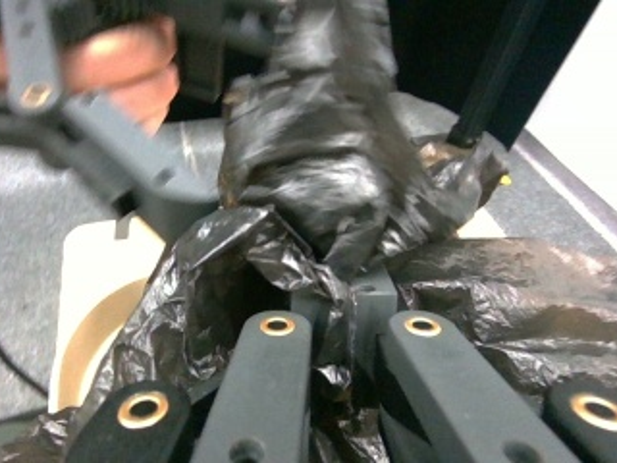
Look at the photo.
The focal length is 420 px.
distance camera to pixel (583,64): 5.1 feet
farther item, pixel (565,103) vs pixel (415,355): pixel (565,103)
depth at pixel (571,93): 5.3 feet
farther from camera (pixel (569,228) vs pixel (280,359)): pixel (569,228)
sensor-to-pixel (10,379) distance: 3.3 feet
